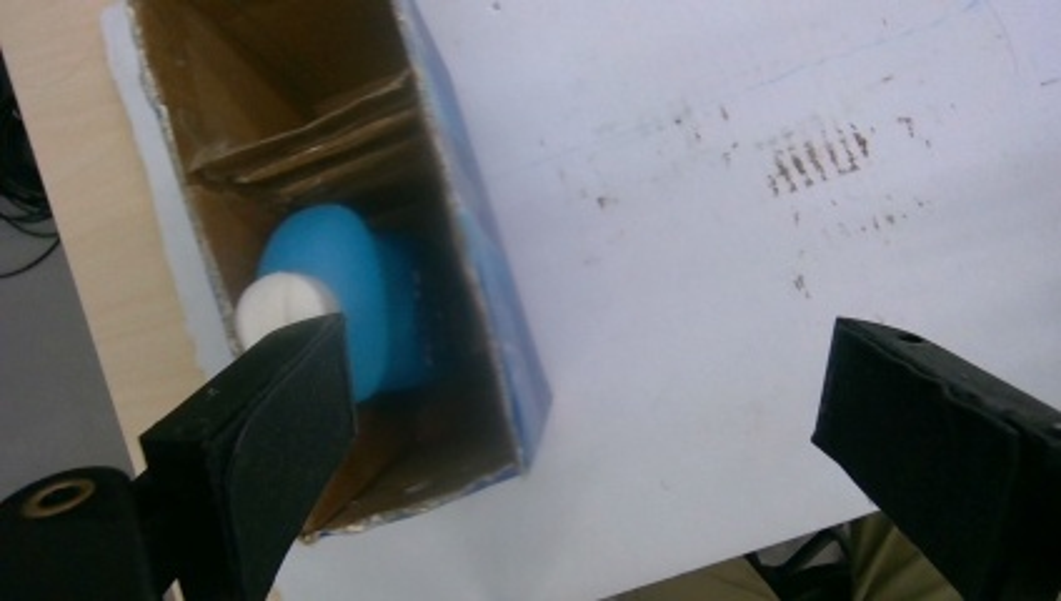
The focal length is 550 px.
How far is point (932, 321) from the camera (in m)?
0.363
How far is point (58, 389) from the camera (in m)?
1.104
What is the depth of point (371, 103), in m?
0.214
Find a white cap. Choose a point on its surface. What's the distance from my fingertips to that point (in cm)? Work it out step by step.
Where the fingertips would meet: at (577, 337), depth: about 11.4 cm
White cap: at (284, 306), depth: about 18.0 cm
Ahead = object depth - fingertip depth = 18.0 - 11.4 = 6.6 cm
Right of the fingertips: about -9.2 cm
Down from the fingertips: about -0.6 cm
Distance = sqrt(ahead^2 + right^2 + down^2) = sqrt(6.6^2 + (-9.2)^2 + (-0.6)^2) = 11.3 cm
